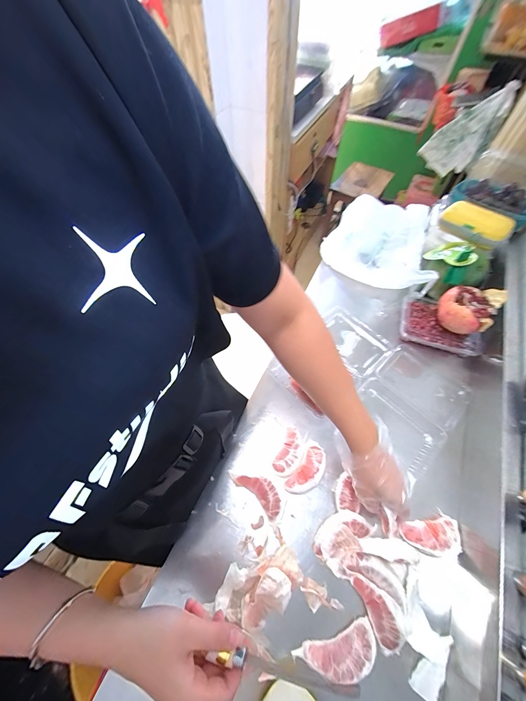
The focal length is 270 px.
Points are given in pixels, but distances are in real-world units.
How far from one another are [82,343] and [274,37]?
3.517 ft

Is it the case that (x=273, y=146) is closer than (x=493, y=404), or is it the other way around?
(x=493, y=404)

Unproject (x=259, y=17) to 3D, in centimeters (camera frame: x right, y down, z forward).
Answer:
(-1.1, -90.6, 72.4)

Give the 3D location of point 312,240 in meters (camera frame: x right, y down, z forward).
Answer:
(0.350, -0.776, 1.883)

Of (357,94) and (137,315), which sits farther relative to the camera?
(357,94)

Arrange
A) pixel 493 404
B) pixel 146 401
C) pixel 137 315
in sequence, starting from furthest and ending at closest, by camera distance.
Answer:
pixel 493 404
pixel 146 401
pixel 137 315

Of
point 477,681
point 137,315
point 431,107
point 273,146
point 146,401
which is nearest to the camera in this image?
point 137,315

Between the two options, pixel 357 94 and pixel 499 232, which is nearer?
pixel 499 232

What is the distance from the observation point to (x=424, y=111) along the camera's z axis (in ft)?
5.13

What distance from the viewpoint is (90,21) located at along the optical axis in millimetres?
113

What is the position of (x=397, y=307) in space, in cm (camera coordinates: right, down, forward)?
(33.8, -10.8, 67.2)

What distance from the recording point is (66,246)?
0.14m

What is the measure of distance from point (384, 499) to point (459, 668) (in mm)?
232

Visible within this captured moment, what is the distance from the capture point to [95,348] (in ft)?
0.52

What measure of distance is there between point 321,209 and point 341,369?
6.224 ft

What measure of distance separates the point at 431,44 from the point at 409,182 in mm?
636

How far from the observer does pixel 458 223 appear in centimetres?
64.0

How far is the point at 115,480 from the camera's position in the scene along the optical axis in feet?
0.71

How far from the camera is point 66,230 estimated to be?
0.14m

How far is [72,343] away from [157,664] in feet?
1.02

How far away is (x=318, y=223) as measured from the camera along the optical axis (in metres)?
1.90

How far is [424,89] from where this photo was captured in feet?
5.30

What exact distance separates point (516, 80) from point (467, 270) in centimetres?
118.2
